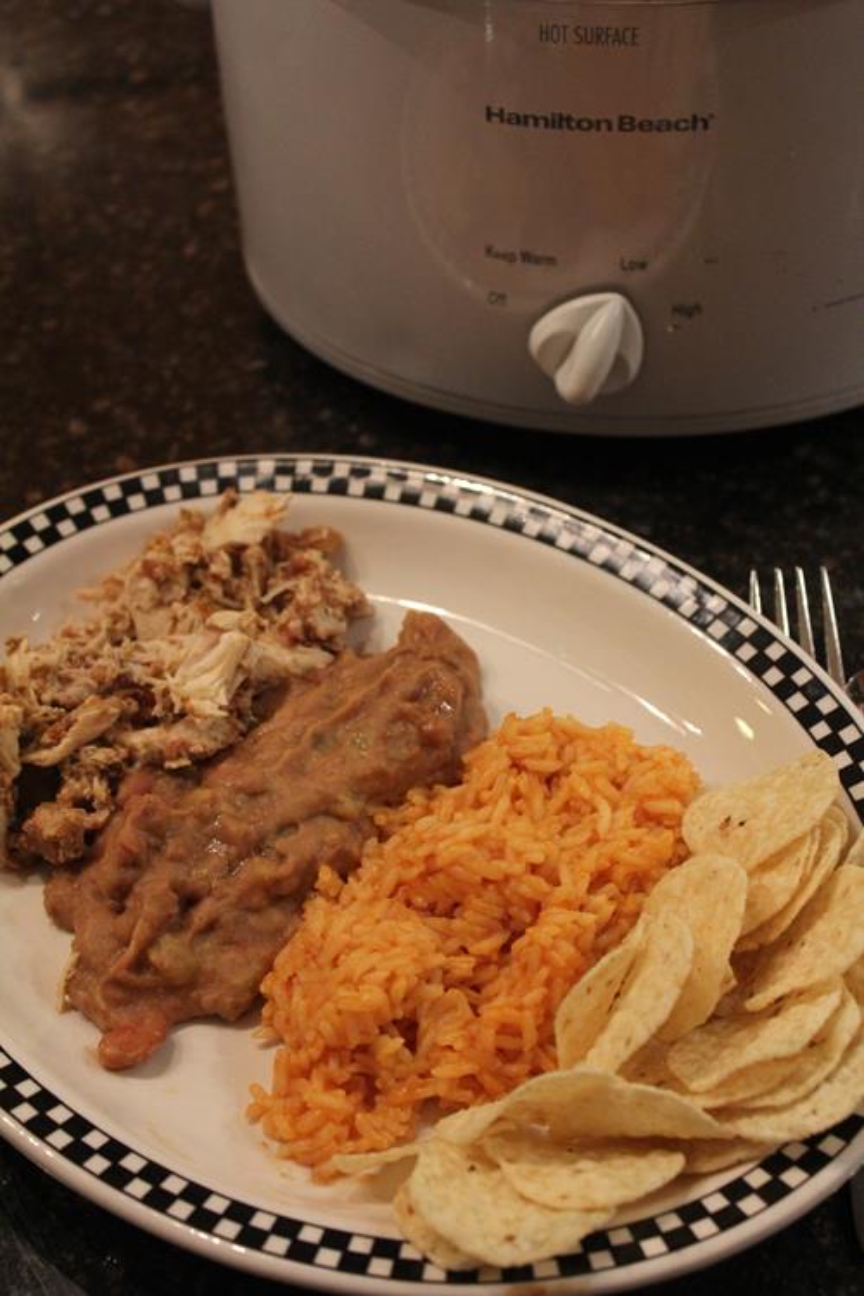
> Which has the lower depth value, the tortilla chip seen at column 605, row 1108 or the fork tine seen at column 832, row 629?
The tortilla chip.
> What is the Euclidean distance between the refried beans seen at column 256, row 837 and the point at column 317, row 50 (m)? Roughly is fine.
Around 0.23 metres, point to point.
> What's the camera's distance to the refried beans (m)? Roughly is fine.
0.59 metres, roughly.
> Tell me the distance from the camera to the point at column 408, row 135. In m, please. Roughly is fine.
Close to 0.64 metres.
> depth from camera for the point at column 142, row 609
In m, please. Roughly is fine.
Looks like 0.65 metres.
